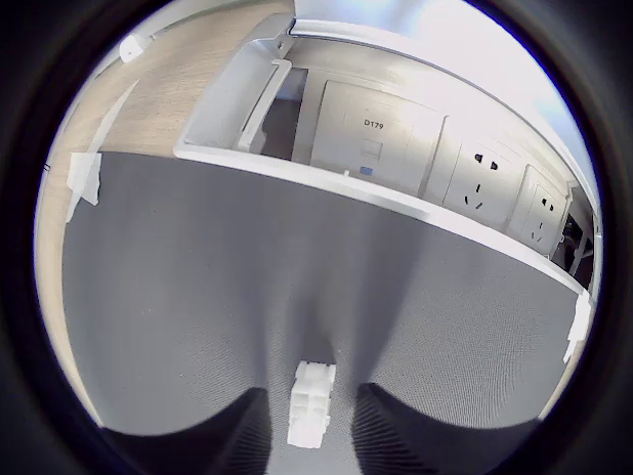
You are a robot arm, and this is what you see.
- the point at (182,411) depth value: 8.6 cm
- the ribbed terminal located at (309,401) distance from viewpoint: 6.7 cm
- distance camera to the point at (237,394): 8.5 cm
